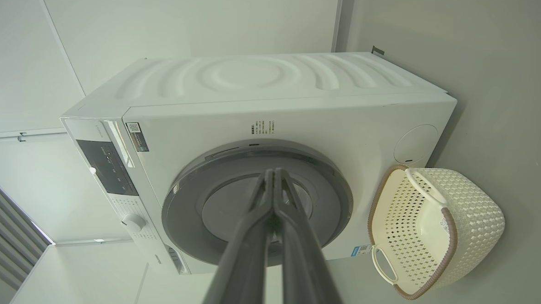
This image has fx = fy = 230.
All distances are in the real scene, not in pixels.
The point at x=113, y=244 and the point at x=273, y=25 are 60 in apart.
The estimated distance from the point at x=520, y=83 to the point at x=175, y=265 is 37 in.
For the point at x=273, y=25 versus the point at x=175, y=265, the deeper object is the point at x=273, y=25.
